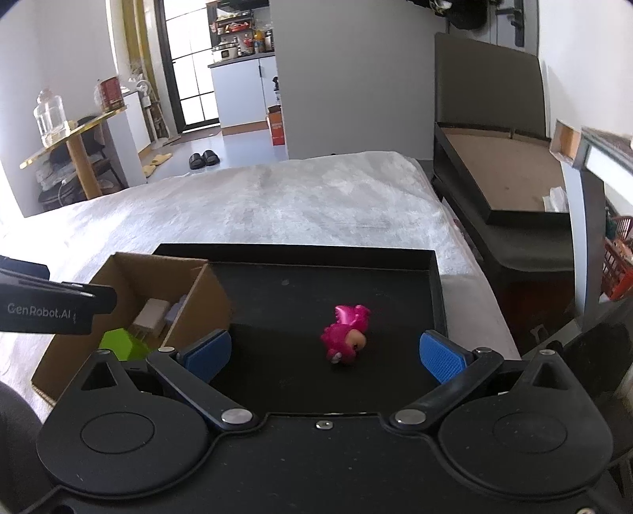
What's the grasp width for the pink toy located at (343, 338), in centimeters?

Around 4.2 cm.

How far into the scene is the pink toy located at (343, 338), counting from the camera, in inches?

Around 10.8 in.

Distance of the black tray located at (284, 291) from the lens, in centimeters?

Around 36.6 cm.

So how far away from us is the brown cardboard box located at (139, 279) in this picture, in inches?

Around 12.3 in.

